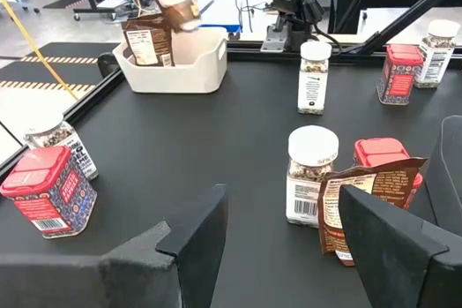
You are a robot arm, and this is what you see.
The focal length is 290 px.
<question>After a horizontal flip of the picture, which one should I tell a viewer is the rightmost, the white-lidded jar or the brown packet located at (383, 184)?</question>
<answer>The white-lidded jar.</answer>
<question>If something were placed exactly halfway between the white-lidded jar and the brown packet located at (383, 184), would it appear to the left of the white-lidded jar?</question>
<answer>No.</answer>
